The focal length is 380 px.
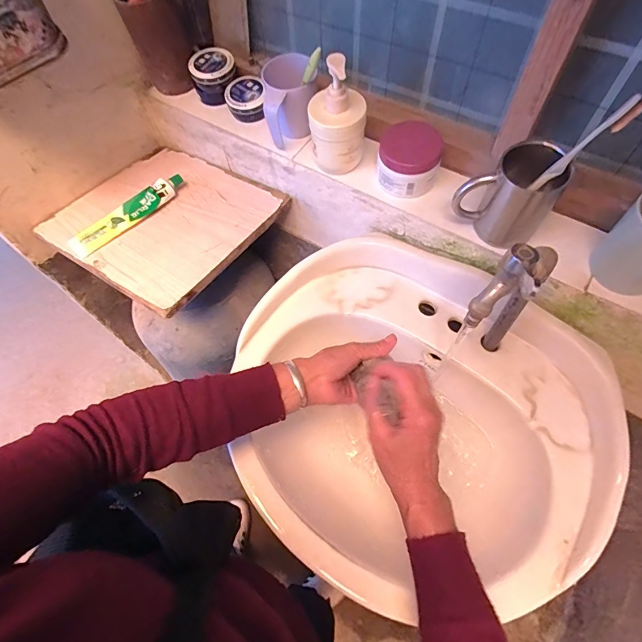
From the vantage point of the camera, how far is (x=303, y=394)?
400 mm

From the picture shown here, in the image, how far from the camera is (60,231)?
68.0 cm

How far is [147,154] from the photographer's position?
76.4cm

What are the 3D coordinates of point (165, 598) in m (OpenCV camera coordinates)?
(-0.103, 0.183, 0.253)

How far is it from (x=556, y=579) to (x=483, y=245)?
1.307 feet

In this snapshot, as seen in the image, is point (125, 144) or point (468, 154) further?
point (125, 144)

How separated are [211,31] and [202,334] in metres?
0.538

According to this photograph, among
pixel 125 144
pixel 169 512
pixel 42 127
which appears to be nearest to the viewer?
pixel 169 512

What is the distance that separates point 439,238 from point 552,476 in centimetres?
33.5

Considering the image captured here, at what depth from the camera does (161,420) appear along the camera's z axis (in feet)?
1.148

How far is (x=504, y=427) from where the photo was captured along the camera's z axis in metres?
0.522

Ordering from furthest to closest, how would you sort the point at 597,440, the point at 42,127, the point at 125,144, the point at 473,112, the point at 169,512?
1. the point at 125,144
2. the point at 42,127
3. the point at 473,112
4. the point at 597,440
5. the point at 169,512

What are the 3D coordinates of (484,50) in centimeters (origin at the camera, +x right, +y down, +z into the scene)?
(20.4, -33.7, 47.7)

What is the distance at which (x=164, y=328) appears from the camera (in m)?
0.744

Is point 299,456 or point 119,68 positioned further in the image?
point 119,68

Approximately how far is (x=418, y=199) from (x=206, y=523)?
0.492m

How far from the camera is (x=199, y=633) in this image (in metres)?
0.247

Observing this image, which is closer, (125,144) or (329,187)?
(329,187)

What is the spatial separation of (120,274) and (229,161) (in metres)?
0.286

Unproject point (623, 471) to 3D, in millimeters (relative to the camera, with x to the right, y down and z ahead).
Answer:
(341, 170, 432)

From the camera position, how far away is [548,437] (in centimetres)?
48.0

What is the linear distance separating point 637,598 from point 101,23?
1428mm

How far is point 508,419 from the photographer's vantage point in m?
0.514
